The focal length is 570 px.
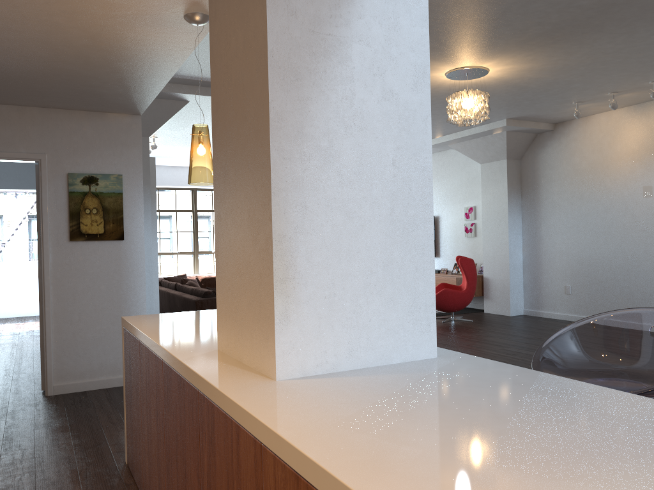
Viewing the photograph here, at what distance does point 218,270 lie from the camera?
7.17ft

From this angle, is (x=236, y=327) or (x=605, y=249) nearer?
(x=236, y=327)

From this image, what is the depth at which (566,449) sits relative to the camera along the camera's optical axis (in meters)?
1.08

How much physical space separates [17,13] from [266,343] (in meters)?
2.40

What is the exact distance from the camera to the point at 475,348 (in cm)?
653

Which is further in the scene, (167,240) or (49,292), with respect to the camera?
(167,240)

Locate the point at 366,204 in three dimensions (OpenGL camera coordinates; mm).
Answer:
(129, 131, -1834)

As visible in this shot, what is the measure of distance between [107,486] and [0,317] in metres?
9.09

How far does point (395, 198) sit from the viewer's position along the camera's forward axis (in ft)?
6.18

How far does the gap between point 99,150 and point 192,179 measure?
2.56 m

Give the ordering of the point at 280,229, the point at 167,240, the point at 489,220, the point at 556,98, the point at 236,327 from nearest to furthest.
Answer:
the point at 280,229, the point at 236,327, the point at 556,98, the point at 489,220, the point at 167,240

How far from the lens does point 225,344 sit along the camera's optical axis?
2.12 metres

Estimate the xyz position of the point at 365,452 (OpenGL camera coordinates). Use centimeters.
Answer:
(7, -40, -110)

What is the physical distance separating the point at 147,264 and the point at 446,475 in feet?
19.7

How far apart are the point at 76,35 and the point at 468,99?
3869 mm

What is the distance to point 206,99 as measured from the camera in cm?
631

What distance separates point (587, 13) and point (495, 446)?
14.0ft

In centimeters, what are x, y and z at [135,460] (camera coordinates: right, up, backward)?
(-103, -116, -303)

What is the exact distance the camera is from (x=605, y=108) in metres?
7.69

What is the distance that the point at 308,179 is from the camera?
174 cm

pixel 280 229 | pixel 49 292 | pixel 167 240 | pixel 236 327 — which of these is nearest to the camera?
pixel 280 229

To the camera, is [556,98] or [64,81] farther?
[556,98]

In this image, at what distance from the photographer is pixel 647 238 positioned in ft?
24.3
